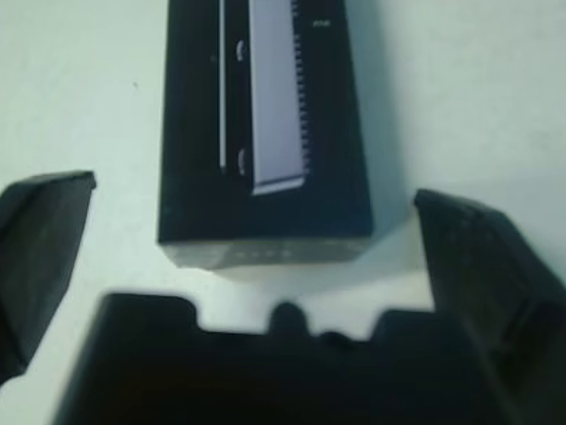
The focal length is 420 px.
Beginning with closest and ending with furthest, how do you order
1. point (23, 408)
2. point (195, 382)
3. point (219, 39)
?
1. point (195, 382)
2. point (219, 39)
3. point (23, 408)

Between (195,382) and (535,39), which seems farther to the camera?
(535,39)

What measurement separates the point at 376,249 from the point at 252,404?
84 millimetres

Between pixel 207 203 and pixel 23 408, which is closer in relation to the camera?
pixel 207 203

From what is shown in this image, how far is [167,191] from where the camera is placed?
116 mm

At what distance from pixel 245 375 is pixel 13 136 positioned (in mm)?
243

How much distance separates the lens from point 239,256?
0.125 meters

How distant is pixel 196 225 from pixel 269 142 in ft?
0.103

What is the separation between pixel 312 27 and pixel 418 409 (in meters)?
0.116

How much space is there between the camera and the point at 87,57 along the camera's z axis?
22.1cm

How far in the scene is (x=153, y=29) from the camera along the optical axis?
0.203 m

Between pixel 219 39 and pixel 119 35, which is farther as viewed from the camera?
pixel 119 35

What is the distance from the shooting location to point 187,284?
0.149 metres

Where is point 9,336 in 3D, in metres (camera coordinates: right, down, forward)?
(-0.052, 0.024, 0.077)

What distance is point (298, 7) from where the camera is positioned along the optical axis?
0.443 feet

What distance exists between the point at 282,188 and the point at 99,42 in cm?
16.6

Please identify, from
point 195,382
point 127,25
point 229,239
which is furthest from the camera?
point 127,25

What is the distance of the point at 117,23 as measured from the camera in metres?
0.218

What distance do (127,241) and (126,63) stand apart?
93 mm

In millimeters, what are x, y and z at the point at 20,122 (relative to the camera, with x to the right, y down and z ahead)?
(-149, -51, 232)

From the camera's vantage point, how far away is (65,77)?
8.88 inches

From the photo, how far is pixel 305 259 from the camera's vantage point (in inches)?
5.02

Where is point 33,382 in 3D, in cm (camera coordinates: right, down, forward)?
(-10.4, 7.1, 16.8)
